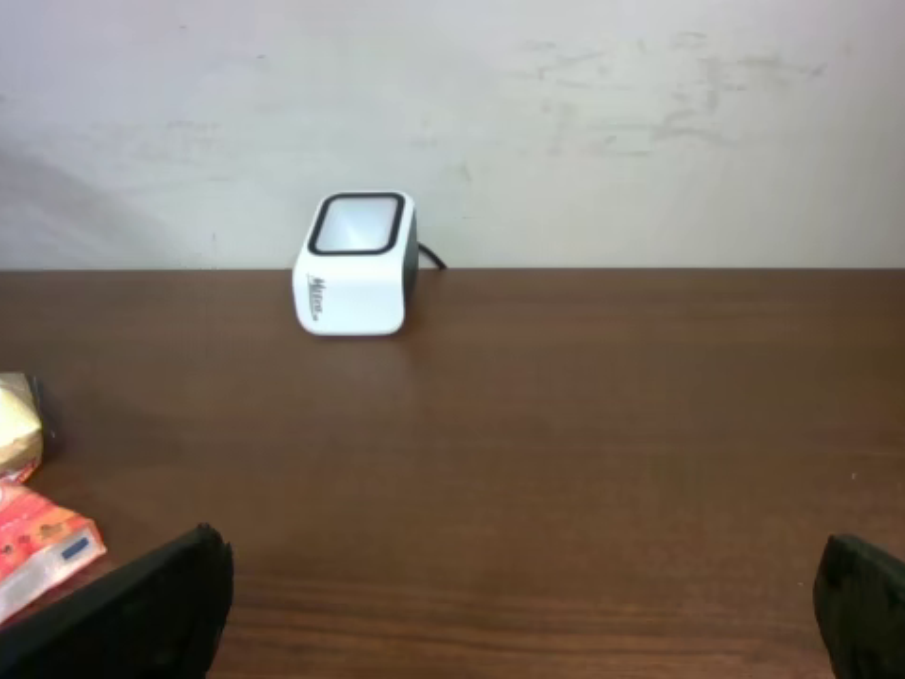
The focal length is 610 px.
Is the orange carton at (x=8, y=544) beyond where the jaws end up after a 9 inches advance along their pointing direction? (yes/no) -> No.
The orange carton: left or right of the hand? -> Left.
